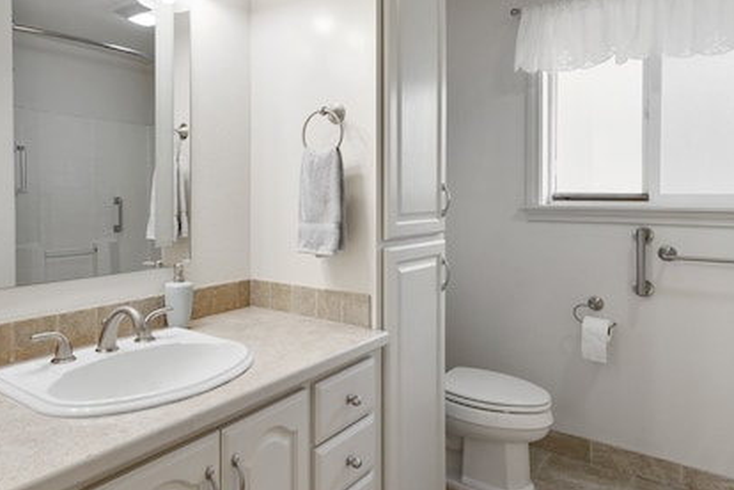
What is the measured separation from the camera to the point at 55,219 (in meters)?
1.33

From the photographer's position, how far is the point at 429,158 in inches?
73.6

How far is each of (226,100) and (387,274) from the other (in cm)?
85

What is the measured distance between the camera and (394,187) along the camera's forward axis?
5.46 ft

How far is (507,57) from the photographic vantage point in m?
2.69

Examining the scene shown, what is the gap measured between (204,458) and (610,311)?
6.84 feet

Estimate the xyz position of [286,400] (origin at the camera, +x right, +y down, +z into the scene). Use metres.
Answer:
(-0.20, 0.38, 1.27)

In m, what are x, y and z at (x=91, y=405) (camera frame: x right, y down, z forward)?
(-0.53, 0.31, 0.97)

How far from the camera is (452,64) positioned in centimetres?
284

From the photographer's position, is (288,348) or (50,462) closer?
(50,462)

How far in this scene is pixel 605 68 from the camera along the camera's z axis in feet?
8.30

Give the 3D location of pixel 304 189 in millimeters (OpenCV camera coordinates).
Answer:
(-213, -188, 1662)

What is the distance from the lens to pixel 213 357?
1398 mm

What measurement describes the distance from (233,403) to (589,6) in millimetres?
2388

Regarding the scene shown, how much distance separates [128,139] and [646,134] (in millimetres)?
2232

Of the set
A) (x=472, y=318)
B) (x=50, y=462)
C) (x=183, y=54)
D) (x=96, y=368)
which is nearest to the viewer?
(x=50, y=462)

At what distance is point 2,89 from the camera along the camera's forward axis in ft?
3.92

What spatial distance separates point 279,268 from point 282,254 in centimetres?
6

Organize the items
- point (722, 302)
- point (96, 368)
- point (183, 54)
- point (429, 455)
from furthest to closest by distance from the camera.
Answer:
point (722, 302) > point (429, 455) > point (183, 54) > point (96, 368)

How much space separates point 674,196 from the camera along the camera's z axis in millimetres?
2387

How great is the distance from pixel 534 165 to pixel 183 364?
1981mm

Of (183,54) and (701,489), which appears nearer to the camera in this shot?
(183,54)

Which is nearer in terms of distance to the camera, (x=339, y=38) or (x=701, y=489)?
(x=339, y=38)
